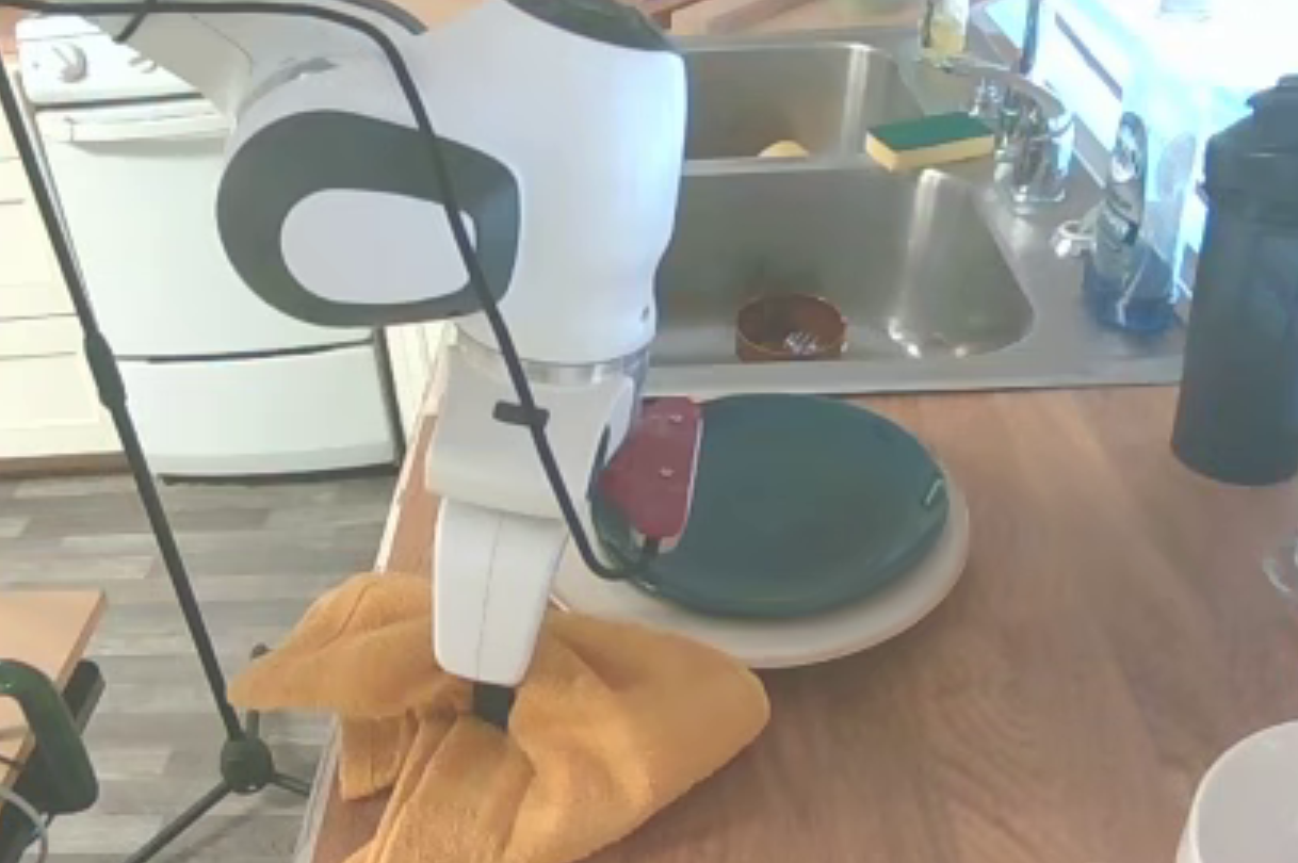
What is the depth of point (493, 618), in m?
0.48
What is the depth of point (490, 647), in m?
0.49
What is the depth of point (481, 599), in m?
0.48
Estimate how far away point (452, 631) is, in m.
0.49
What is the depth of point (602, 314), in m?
0.48
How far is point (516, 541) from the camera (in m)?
0.48
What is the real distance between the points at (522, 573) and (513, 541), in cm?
1.3
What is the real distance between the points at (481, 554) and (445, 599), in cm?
2.5
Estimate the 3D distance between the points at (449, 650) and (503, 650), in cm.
2.3
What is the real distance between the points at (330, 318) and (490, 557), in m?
0.11
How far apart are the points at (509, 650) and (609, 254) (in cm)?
16.1
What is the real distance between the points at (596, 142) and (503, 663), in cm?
20.7
